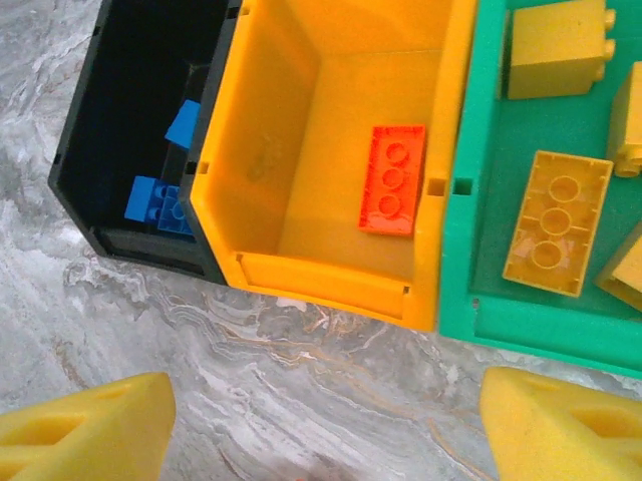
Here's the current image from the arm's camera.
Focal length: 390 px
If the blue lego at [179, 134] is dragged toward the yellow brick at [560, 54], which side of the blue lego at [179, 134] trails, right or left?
left
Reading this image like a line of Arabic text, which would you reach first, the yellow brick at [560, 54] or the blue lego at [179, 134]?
the yellow brick
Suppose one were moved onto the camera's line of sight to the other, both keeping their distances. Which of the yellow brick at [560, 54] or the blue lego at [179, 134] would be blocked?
the blue lego
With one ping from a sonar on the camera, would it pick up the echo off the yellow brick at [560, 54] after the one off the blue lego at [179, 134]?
no
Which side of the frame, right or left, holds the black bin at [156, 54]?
left
